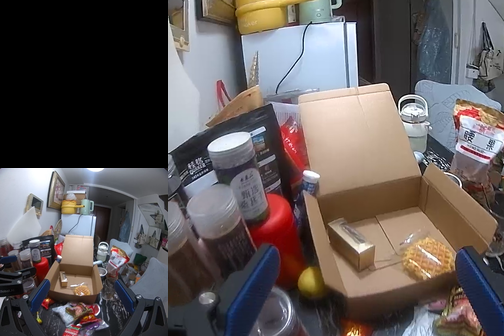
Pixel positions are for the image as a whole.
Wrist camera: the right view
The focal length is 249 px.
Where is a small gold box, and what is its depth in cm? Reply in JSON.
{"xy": [352, 242], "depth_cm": 42.5}
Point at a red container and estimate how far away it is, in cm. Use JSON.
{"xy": [277, 228], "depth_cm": 32.8}
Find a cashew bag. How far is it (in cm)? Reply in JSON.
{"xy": [481, 147], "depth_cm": 52.3}
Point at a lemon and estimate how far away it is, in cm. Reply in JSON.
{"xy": [312, 281], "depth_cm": 35.6}
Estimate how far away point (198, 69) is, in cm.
56.8
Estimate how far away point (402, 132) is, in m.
0.562
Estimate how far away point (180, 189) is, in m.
0.232
